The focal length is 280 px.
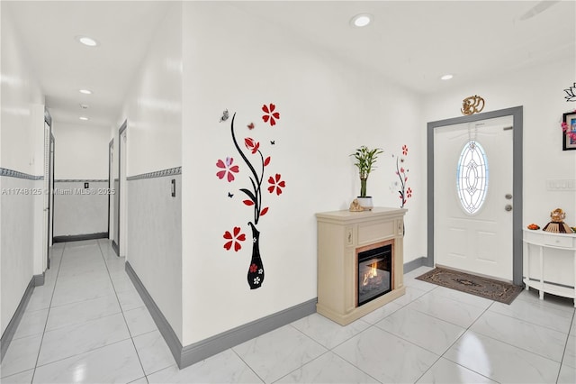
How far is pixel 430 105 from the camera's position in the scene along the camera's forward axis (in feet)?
13.7

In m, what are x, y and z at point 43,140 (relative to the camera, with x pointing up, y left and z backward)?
(0.66, 3.14, -3.55)

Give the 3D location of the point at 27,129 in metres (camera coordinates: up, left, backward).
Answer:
(0.69, 2.86, -3.04)

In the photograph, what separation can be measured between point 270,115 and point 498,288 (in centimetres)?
336

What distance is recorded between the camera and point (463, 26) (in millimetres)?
2479

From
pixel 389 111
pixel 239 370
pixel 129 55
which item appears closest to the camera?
pixel 239 370

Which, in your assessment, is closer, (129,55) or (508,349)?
(508,349)

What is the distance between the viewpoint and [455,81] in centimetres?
375

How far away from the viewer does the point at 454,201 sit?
398 cm

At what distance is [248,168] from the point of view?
2230 millimetres

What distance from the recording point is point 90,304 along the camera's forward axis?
113 inches

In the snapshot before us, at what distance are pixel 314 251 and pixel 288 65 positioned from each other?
1.77 m

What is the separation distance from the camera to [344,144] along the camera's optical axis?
3045 millimetres

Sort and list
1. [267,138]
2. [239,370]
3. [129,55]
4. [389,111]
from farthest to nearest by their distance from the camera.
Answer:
[389,111] → [129,55] → [267,138] → [239,370]

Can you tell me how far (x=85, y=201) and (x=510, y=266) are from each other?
7.87m

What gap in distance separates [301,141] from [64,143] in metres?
6.00

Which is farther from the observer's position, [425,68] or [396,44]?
[425,68]

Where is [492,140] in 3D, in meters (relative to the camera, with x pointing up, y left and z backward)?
(0.68, -2.68, -3.62)

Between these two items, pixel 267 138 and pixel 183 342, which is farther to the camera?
pixel 267 138

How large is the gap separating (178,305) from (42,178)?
3077mm

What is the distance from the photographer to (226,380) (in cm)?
175

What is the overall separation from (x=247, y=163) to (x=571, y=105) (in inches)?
141

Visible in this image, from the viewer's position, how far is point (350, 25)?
2.45 meters
